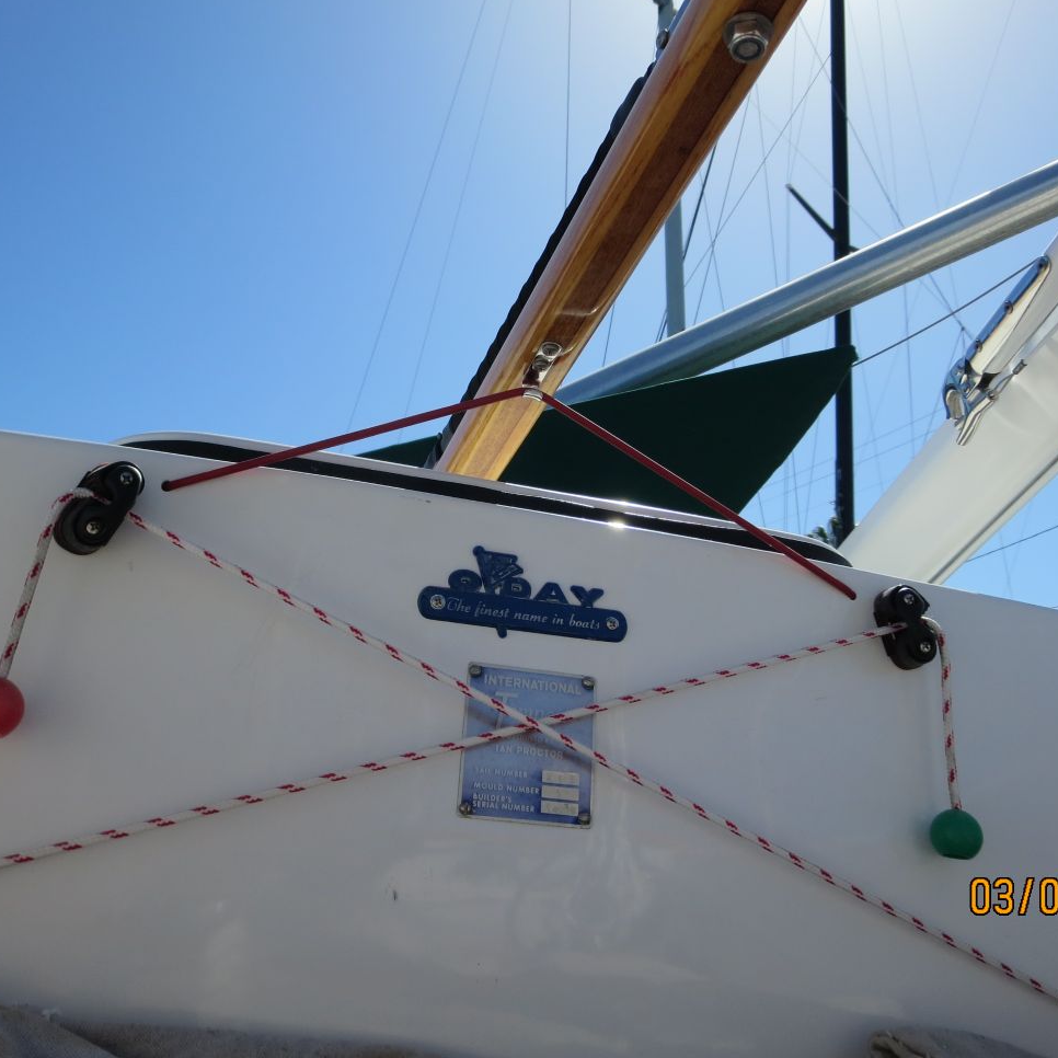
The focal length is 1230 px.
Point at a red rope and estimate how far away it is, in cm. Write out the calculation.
Pixel: (555, 406)
Endpoints: (167, 480), (851, 591)
Span in pixels = √((851 − 167)² + (591 − 480)²) = 693 px
True span ≈ 35.3 cm
Distance = focal length × true span ÷ span in pixels = 1230 × 35.3 ÷ 693 = 62.7 cm
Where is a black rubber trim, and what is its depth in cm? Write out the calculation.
Pixel: (492, 495)
Endpoints: (128, 440), (843, 558)
Span in pixels = √((843 − 128)² + (558 − 440)²) = 725 px
True span ≈ 38.0 cm
Distance = focal length × true span ÷ span in pixels = 1230 × 38.0 ÷ 725 = 64.5 cm
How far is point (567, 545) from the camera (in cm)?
62.2
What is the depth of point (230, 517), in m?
0.58
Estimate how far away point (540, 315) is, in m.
0.85
